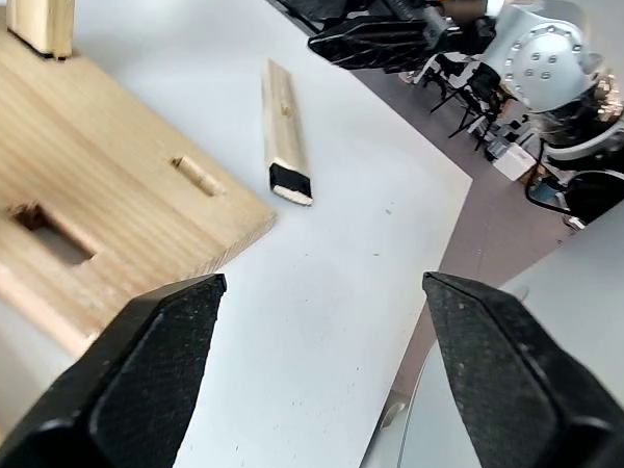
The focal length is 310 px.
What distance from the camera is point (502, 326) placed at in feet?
0.20

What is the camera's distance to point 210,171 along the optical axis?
0.23 metres

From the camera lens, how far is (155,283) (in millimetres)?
157

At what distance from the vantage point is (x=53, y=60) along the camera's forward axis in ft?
0.72

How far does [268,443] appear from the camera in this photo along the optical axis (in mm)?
156

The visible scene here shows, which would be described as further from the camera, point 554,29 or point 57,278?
point 554,29

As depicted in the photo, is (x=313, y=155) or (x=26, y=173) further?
(x=313, y=155)

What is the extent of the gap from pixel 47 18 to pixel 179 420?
0.26 m

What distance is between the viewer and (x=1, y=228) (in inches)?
5.45

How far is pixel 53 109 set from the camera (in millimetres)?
195

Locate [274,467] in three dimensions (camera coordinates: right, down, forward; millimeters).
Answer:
(-19, 117, 150)

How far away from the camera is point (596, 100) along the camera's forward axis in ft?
0.80

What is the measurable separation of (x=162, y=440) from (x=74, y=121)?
0.683ft

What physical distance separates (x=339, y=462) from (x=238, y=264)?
0.452ft

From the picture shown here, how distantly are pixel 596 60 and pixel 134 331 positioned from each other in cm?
32.9

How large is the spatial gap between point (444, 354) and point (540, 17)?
26.6cm

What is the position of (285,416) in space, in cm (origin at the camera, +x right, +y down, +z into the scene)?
(-1.5, 10.3, 17.0)

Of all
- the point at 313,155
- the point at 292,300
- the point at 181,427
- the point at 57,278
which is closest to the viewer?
the point at 181,427

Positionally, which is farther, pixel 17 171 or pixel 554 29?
pixel 554 29

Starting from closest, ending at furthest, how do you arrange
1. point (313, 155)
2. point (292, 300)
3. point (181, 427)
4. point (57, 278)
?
point (181, 427) < point (57, 278) < point (292, 300) < point (313, 155)

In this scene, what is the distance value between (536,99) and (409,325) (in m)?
0.21

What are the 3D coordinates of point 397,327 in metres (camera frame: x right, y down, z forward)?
(0.073, 0.080, 0.262)

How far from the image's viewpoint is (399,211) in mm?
370
